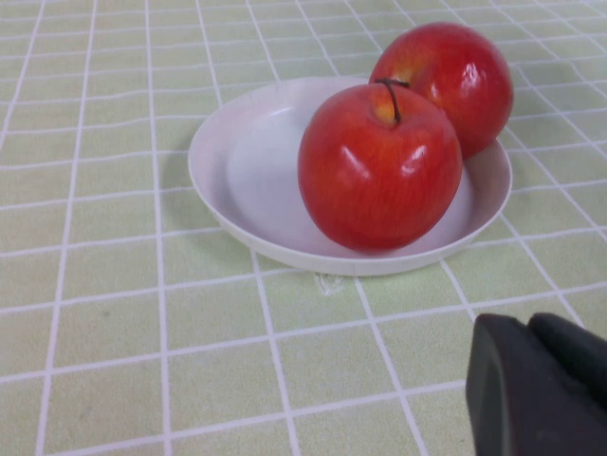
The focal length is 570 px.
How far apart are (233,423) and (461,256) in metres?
0.147

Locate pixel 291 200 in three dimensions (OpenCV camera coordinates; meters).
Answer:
(-0.005, -0.020, 0.333)

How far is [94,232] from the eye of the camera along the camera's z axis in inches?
12.41

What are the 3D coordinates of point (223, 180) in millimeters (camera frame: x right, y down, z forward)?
(-46, -33, 341)

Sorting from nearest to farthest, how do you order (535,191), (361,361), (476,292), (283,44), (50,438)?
(50,438)
(361,361)
(476,292)
(535,191)
(283,44)

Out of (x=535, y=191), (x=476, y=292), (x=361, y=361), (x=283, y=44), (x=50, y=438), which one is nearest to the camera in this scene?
(x=50, y=438)

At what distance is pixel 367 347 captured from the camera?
0.259 m

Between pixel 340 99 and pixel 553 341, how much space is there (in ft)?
0.639

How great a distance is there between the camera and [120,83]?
0.438 metres

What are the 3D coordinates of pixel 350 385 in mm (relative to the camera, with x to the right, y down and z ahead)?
(22, 64, 245)

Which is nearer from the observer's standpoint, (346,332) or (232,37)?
(346,332)

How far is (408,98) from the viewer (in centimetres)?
27.1

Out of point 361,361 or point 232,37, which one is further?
point 232,37

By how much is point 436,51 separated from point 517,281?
12.8 cm

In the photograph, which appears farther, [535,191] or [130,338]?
[535,191]

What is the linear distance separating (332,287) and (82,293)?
12.3 cm

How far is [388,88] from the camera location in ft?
0.880

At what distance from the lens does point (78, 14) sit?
1.743 ft

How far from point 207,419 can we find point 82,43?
0.377m

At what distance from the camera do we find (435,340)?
10.33 inches

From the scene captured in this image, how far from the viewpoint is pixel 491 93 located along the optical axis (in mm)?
308

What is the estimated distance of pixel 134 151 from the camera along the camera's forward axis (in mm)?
372

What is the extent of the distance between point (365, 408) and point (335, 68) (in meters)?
0.301
